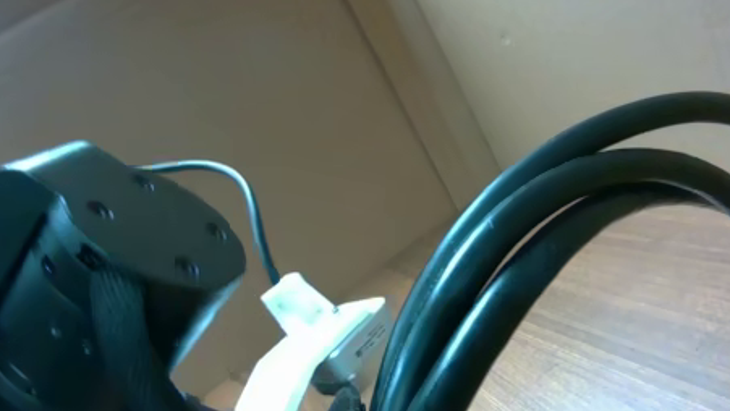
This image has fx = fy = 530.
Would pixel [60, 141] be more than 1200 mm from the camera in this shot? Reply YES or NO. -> NO
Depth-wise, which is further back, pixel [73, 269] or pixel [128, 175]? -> The farther one is pixel [128, 175].
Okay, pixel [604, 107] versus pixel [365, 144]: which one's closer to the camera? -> pixel [604, 107]
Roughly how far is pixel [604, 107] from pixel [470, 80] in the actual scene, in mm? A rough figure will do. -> roughly 274 mm
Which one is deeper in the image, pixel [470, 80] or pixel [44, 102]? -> It would be pixel [470, 80].
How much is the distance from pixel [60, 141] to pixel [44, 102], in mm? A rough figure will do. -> roughly 57 mm
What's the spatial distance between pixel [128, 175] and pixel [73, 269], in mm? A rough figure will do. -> Approximately 37 mm.
